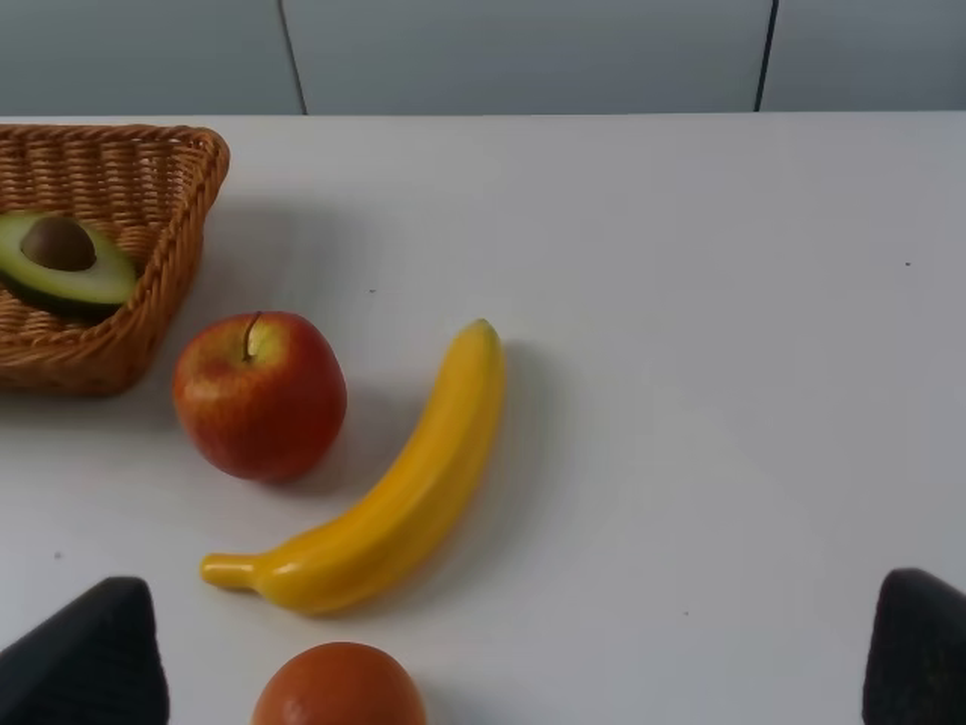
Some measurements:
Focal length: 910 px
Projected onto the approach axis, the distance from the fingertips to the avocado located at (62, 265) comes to 36.8 cm.
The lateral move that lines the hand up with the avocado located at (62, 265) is 22.2 cm to the left.
